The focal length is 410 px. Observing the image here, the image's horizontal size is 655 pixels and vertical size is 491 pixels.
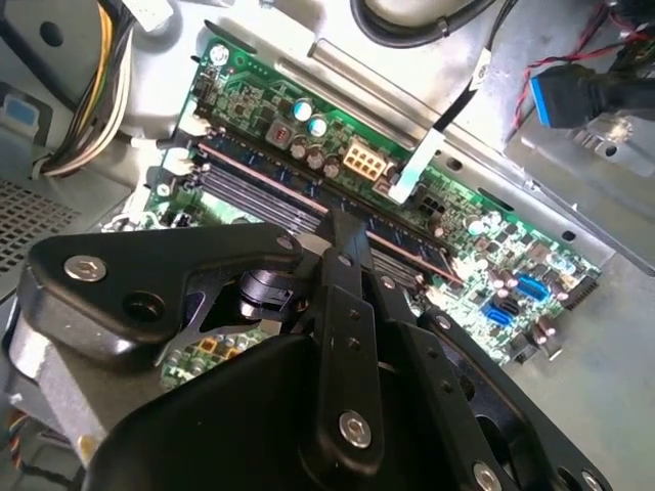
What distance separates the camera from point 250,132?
0.19 meters

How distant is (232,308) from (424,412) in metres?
0.06

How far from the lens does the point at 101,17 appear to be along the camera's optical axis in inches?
6.63

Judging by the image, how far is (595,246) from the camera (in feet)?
0.77

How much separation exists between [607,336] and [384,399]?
0.20 m

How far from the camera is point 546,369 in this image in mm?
244

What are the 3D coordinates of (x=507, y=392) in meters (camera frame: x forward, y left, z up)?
(0.096, -0.043, -0.035)

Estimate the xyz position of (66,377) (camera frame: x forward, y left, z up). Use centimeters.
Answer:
(6.3, 4.1, -2.1)

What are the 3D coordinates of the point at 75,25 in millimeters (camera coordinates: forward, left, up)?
(180, 113, 99)

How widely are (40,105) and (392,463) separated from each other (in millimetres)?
225

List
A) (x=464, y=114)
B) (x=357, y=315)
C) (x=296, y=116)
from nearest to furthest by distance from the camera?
(x=357, y=315), (x=296, y=116), (x=464, y=114)

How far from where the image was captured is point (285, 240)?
116 millimetres

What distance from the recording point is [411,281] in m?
0.23

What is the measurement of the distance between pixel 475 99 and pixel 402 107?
37 mm

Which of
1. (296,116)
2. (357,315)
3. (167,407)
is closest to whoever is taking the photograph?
(167,407)

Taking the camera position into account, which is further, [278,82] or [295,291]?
[278,82]

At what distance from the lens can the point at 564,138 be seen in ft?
0.55

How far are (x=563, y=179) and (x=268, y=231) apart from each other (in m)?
0.12

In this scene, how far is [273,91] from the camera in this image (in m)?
0.18

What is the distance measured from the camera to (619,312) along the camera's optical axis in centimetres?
21.9

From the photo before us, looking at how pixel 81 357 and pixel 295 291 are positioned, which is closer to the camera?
pixel 81 357

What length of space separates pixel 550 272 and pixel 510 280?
0.078 feet

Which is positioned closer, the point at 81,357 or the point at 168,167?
the point at 81,357
